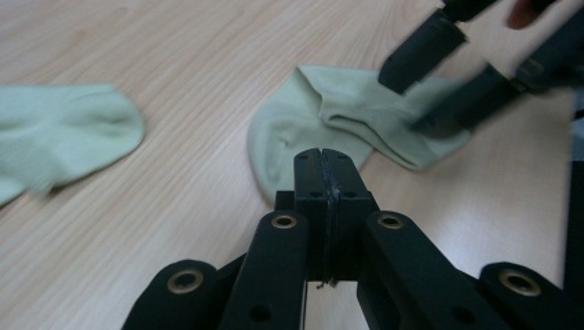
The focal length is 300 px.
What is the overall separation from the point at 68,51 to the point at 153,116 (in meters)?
0.109

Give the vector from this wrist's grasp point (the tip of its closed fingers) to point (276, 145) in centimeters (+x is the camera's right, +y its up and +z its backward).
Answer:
(-1.9, 1.8, -6.0)

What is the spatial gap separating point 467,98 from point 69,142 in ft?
0.678

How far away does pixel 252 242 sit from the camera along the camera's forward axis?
2.59 inches

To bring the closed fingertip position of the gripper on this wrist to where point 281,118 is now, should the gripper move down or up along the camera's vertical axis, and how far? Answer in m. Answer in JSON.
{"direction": "up", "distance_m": 0.034}

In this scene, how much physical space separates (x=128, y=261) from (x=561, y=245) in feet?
0.679

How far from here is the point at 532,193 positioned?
15.9 cm

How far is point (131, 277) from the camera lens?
0.446 ft

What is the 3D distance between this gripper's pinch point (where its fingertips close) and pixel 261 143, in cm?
6.6

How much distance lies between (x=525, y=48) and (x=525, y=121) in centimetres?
8.5

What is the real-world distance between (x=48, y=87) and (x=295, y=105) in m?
0.156

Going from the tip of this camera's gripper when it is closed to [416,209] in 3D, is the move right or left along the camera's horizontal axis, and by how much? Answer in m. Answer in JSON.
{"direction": "right", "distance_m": 0.055}

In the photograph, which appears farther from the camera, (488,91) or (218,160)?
(218,160)

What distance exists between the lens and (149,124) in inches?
7.39

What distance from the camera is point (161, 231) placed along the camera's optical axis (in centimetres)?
14.8

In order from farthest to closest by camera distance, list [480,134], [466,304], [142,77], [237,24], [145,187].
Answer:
[237,24] > [142,77] > [480,134] > [145,187] > [466,304]

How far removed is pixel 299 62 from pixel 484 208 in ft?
0.498

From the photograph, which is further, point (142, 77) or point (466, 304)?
point (142, 77)

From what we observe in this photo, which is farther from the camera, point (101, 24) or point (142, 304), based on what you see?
point (101, 24)

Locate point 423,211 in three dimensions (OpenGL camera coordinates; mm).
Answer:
(69, -24, -154)

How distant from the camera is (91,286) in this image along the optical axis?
133mm

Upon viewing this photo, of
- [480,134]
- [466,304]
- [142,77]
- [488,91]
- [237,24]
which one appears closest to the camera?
[466,304]

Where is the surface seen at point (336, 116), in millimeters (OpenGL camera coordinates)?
(28, 29, -181)

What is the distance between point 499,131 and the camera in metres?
0.184

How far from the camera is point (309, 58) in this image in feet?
0.735

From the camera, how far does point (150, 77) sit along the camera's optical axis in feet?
0.698

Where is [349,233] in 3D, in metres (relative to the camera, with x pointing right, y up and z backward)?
(0.015, -0.018, -0.078)
